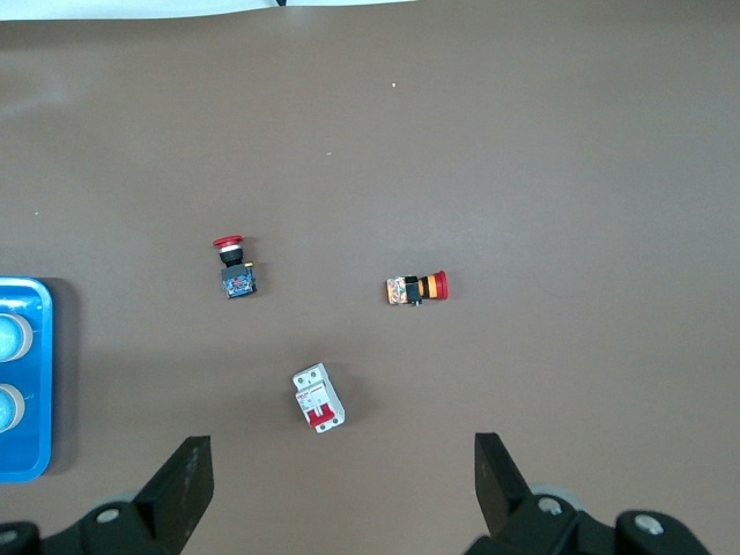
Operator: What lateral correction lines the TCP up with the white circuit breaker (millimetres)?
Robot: Left: 52mm.
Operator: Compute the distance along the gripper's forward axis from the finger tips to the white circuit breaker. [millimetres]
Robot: 360mm.
